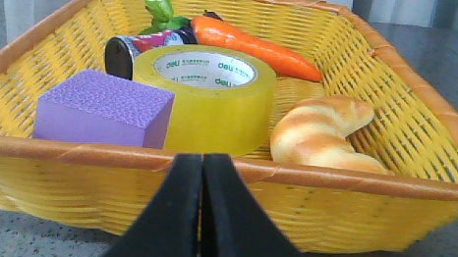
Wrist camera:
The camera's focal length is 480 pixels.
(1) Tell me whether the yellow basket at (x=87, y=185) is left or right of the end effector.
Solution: Left, that's it.
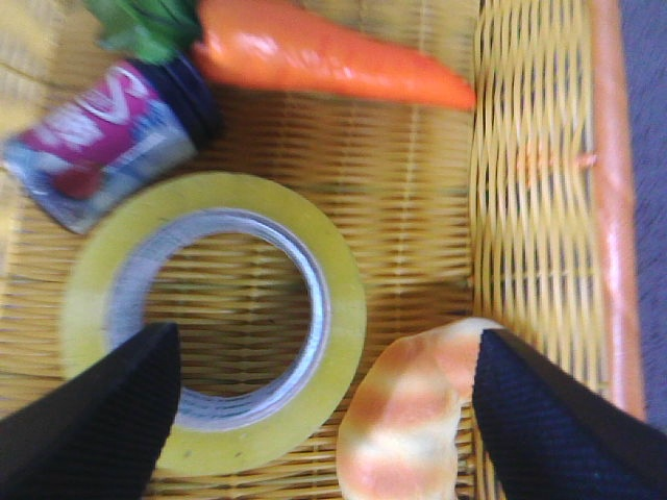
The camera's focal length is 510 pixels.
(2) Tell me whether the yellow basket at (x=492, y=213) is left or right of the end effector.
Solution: Right, that's it.
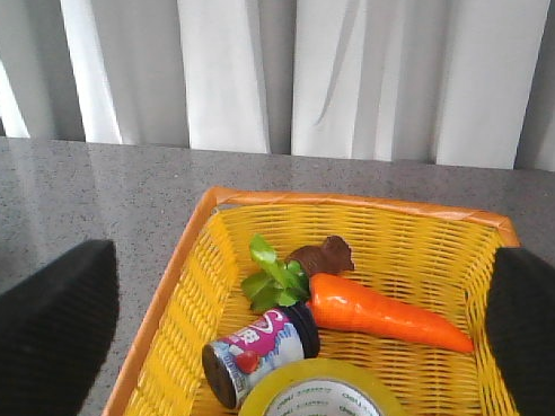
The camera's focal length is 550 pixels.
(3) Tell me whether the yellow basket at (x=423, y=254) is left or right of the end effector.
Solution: Right, that's it.
